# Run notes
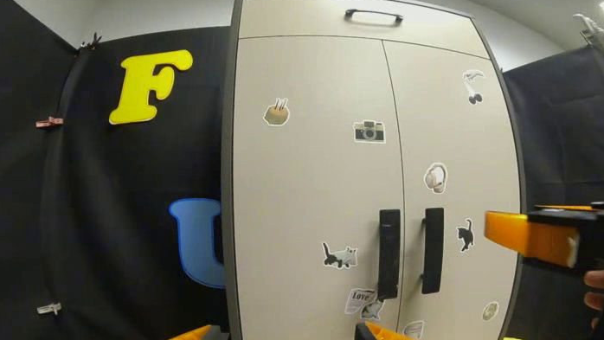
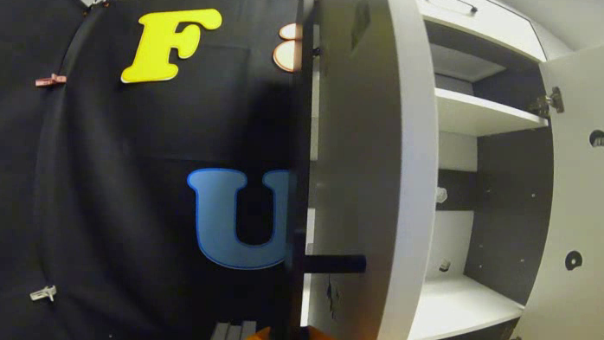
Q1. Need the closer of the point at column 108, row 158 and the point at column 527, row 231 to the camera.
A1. The point at column 527, row 231

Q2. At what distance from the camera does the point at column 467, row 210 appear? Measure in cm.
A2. About 69.8 centimetres

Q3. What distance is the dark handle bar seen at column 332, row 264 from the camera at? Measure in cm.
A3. About 11.9 centimetres

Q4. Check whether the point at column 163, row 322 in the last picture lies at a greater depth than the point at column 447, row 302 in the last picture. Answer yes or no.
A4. Yes

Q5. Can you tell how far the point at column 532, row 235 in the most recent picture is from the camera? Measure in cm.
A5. About 44.2 centimetres

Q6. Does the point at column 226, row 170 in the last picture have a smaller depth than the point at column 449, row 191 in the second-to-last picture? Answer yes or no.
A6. No

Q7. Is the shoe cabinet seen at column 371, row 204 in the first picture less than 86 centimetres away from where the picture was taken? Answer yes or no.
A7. Yes

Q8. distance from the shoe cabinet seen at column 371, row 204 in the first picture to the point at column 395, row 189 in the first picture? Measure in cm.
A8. About 4.7 centimetres

